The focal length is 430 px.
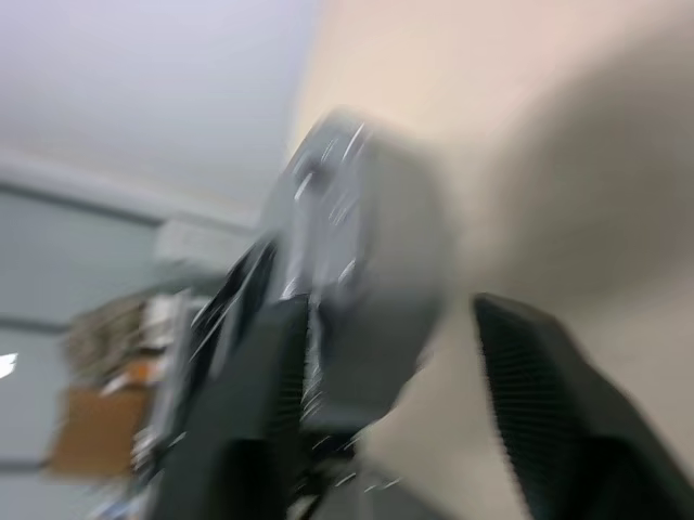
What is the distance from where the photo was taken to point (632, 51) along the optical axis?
0.553 feet

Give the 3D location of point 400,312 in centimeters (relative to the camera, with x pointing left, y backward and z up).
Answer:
(-1.2, -9.4, -1.2)

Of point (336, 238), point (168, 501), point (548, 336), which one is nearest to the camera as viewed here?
point (168, 501)

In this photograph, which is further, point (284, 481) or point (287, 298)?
point (287, 298)

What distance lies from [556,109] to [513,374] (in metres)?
0.161

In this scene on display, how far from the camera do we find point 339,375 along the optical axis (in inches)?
3.79

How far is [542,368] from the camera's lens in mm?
71

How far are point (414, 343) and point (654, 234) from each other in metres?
0.106

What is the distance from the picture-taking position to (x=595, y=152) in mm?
174

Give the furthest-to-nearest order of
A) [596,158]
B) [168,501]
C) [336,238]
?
[596,158]
[336,238]
[168,501]

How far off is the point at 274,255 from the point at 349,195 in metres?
0.036

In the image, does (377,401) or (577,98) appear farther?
(577,98)

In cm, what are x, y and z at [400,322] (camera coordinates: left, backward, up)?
(-1.2, -9.5, -1.4)

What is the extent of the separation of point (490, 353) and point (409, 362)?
0.063ft

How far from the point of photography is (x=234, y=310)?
131mm

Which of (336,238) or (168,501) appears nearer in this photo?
(168,501)

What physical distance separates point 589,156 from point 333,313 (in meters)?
0.144

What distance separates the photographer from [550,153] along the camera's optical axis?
7.61 inches

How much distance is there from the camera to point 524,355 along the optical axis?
77 millimetres

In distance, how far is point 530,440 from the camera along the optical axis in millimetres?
73

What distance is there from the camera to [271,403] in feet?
0.210

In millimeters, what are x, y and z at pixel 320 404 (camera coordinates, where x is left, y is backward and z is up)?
(6, -100, -34)
